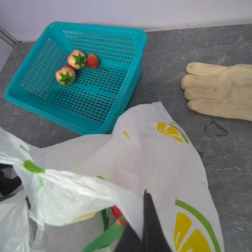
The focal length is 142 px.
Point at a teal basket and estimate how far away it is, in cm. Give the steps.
Pixel: (90, 27)
Edge pixels: (54, 122), (99, 25)
Size in pixels = sqrt((99 - 54)**2 + (122 - 25)**2) = 107 px
True size ~ 26.4 cm
Distance from the camera = focal length * true size / size in pixels = 142 * 26.4 / 107 = 35.0 cm
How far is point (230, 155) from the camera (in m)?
0.298
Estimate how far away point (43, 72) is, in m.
0.455
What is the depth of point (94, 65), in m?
0.458
